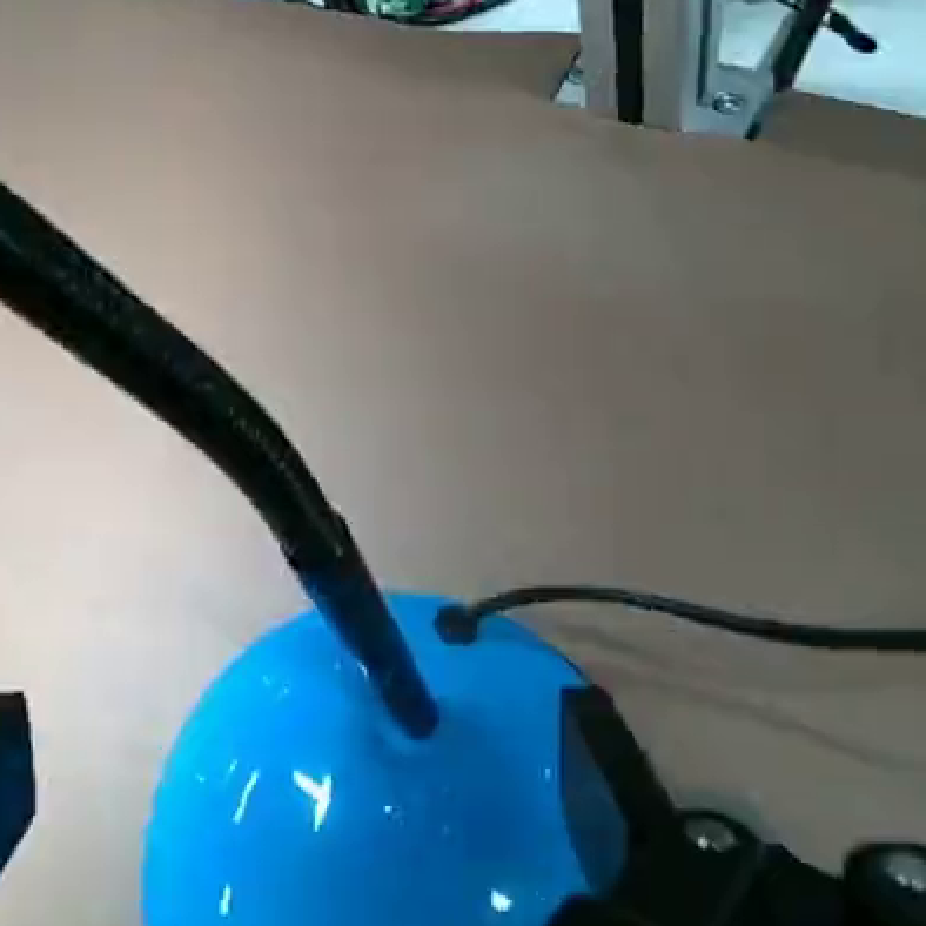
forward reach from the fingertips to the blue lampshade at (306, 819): 7.2 cm
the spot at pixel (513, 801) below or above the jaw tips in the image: below
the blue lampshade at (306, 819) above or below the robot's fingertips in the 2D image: below
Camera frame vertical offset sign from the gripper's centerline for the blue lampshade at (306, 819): down
